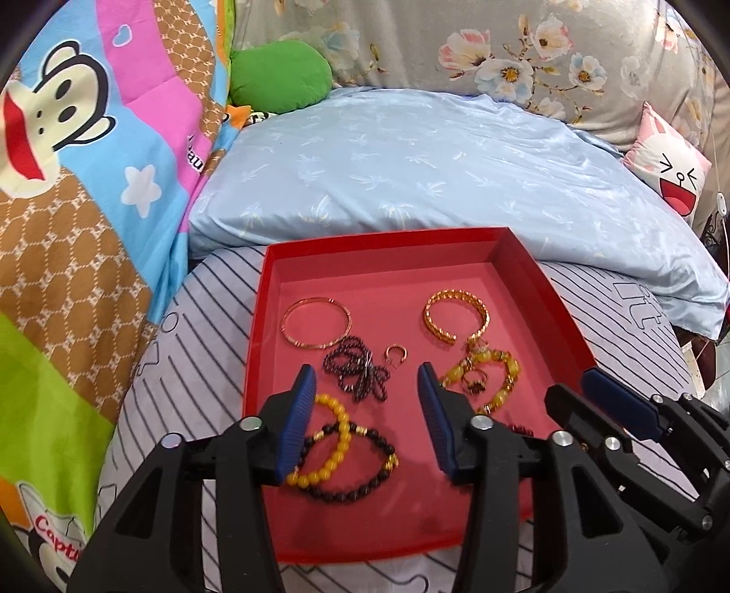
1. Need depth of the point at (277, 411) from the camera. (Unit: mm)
roughly 85mm
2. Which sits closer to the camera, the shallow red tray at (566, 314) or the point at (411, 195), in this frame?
the shallow red tray at (566, 314)
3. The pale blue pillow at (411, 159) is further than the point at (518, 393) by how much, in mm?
roughly 198mm
